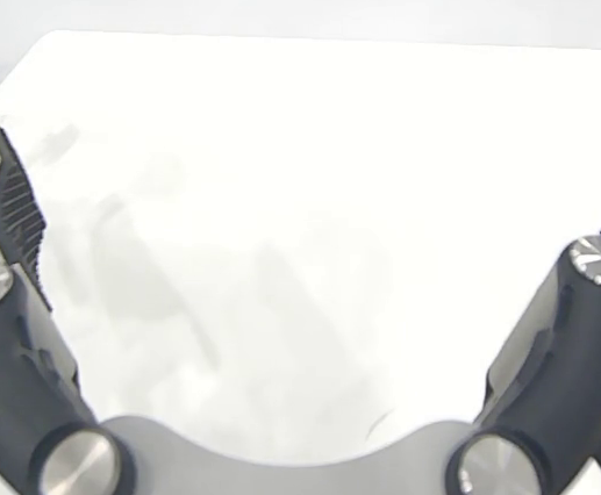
### Give me the difference in range between the surface at (4,1) and the surface at (2,275), the first being farther.
1.980 m

### Is the surface at (453,30) nearer to the point the photo was taken from than the surface at (433,375)?
No

### The surface at (129,320): more than 0.2 m from the lens or not?
Yes

### In this picture, how far from the camera is the surface at (18,79)?
0.728 m

